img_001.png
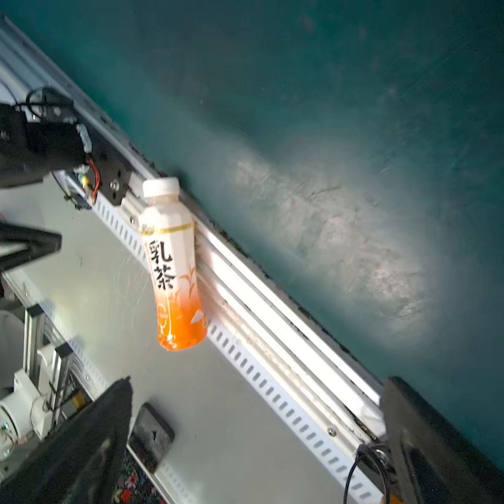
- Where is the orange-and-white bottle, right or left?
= left
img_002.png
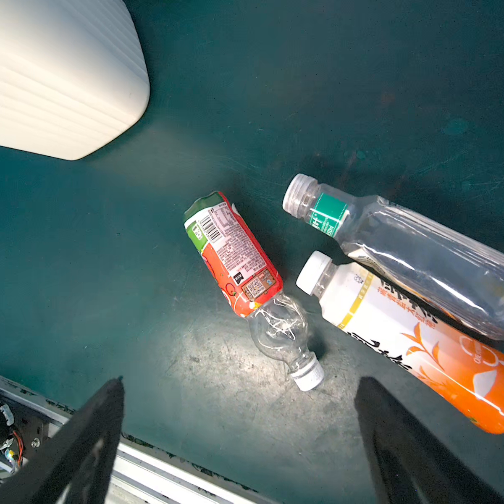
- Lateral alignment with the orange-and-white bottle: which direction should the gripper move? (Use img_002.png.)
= right
